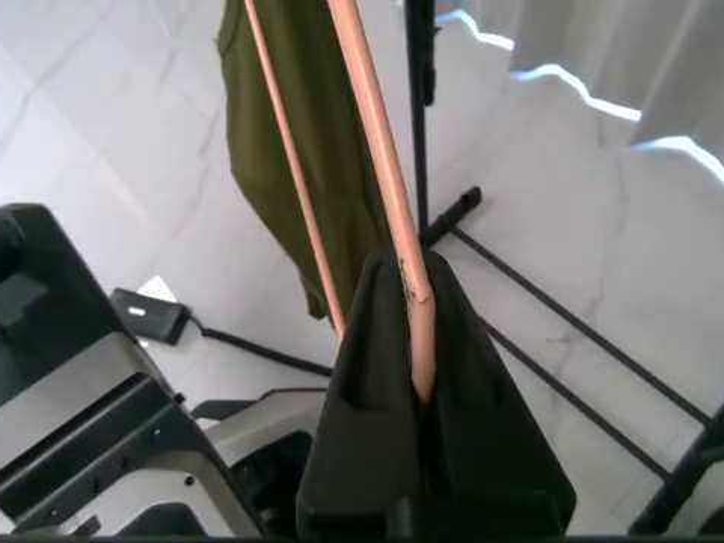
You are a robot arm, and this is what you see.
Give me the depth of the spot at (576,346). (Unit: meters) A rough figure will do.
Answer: 1.07 meters.
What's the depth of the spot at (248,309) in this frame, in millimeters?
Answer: 1212 millimeters.
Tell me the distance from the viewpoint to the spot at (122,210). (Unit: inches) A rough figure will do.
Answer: 55 inches.
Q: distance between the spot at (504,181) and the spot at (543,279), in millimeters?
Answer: 299 millimeters.
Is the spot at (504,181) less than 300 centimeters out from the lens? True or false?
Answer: True.
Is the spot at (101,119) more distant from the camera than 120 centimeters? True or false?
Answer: True.
